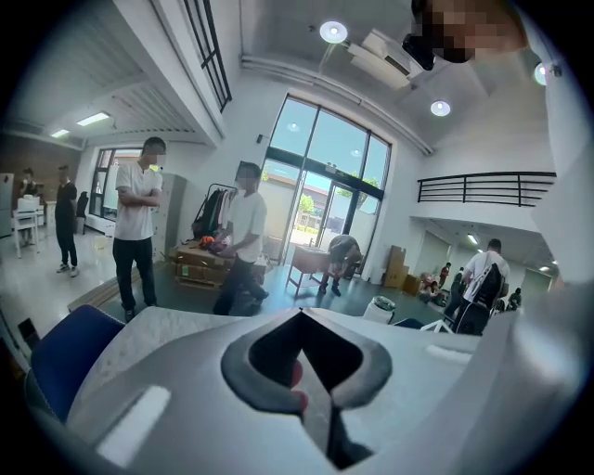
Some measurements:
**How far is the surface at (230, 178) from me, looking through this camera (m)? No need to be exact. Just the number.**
2.52

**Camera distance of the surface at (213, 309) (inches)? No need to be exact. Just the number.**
51

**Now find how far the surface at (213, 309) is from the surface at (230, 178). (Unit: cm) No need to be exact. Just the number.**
238

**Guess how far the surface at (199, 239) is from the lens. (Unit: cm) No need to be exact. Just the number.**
216

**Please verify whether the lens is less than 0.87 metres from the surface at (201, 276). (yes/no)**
No

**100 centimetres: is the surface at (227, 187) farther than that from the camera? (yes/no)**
Yes

